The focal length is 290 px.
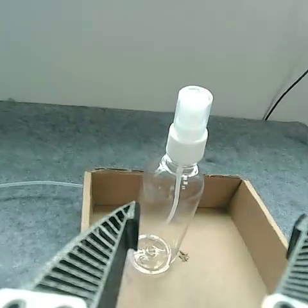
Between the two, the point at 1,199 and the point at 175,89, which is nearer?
the point at 1,199

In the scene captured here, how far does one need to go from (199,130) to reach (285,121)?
0.447 m

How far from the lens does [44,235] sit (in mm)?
237

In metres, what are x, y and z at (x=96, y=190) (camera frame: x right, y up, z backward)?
(-0.051, -0.033, -0.260)

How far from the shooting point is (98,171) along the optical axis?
0.823 feet

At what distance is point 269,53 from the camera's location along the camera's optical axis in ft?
1.471

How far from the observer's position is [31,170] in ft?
0.972

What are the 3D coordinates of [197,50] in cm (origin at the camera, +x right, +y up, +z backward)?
(6.3, 15.1, -42.1)

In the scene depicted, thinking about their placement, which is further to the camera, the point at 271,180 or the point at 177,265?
the point at 271,180

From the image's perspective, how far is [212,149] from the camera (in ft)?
1.311

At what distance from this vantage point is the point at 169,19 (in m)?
0.387

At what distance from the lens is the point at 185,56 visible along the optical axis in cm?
42.2

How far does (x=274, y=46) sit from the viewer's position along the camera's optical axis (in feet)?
1.453

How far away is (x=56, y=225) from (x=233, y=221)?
0.166 m

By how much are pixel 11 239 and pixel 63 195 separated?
0.060 metres

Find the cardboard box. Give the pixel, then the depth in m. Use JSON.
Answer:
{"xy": [250, 199], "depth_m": 0.266}

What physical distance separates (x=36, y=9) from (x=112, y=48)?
98mm
